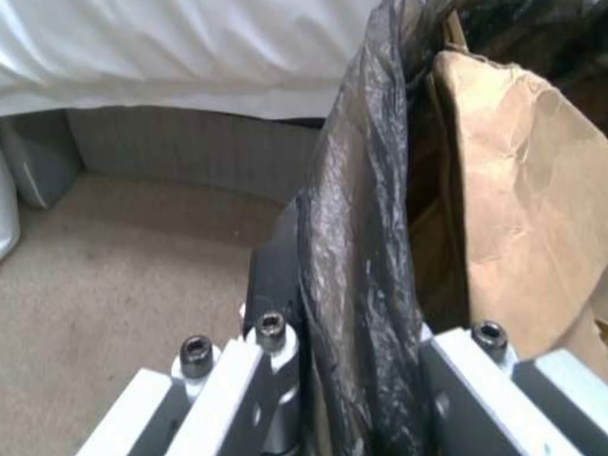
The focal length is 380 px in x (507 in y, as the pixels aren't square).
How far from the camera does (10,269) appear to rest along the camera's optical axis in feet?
2.137

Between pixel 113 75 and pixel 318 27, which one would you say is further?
pixel 113 75

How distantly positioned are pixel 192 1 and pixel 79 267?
0.427 m

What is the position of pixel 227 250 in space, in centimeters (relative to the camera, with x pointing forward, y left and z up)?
(69.3, 13.9, -3.1)

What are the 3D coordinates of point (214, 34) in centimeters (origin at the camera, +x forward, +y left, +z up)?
(45.5, 10.8, 17.5)

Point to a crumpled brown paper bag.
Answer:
[551,195]

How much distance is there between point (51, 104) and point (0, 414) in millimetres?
346

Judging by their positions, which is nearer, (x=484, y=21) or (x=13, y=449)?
(x=484, y=21)

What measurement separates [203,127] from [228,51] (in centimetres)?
27.1

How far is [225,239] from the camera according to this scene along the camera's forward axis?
70.8 cm

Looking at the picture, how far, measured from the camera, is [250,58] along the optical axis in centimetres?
46.0

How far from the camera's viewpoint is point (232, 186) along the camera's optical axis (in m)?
0.773

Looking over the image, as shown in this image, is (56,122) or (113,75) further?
(56,122)

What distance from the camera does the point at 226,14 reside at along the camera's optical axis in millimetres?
441

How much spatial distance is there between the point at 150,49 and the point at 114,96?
0.108 m

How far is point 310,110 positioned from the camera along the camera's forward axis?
500 mm

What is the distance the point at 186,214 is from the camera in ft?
2.444

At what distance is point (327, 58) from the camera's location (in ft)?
1.469
